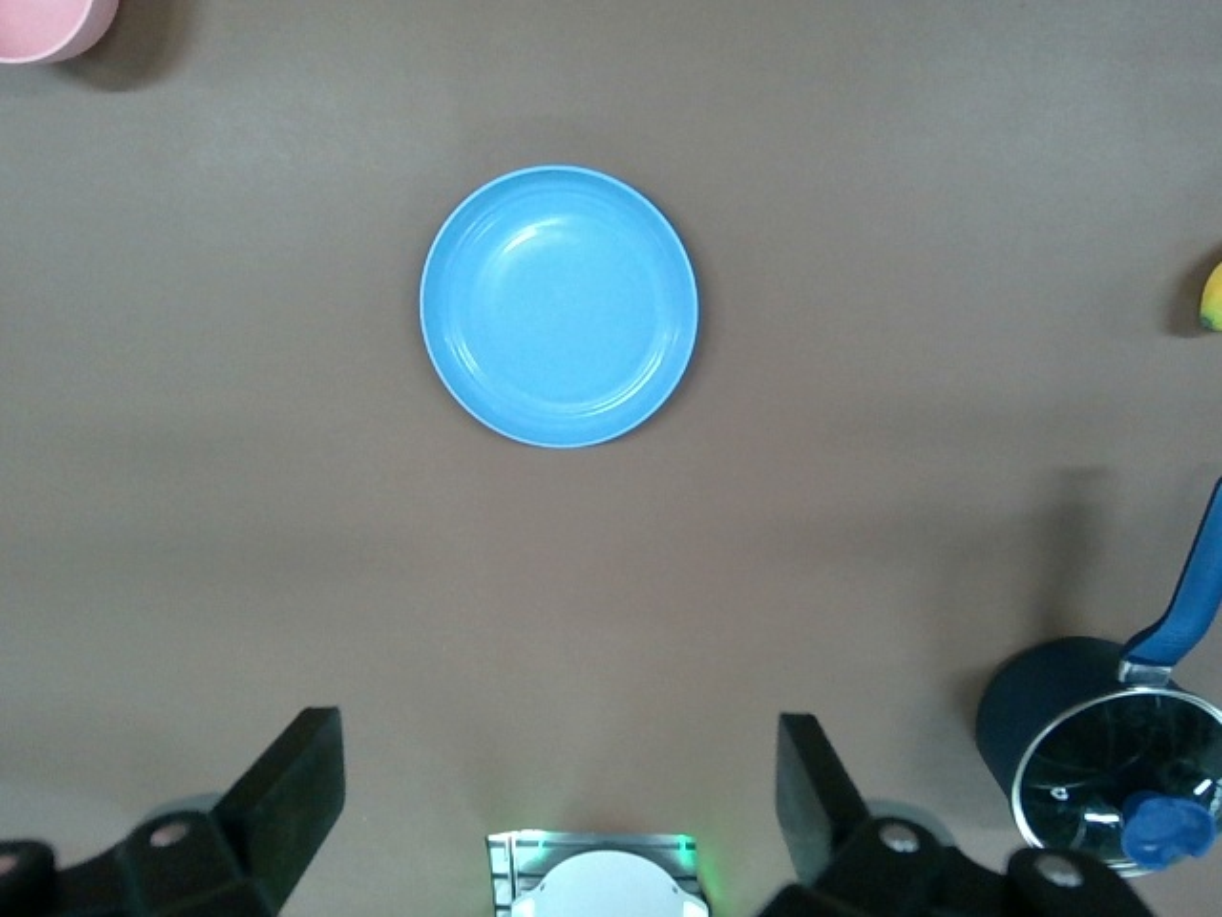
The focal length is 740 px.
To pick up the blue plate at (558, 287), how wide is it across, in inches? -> 7.8
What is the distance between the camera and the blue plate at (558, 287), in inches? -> 21.2
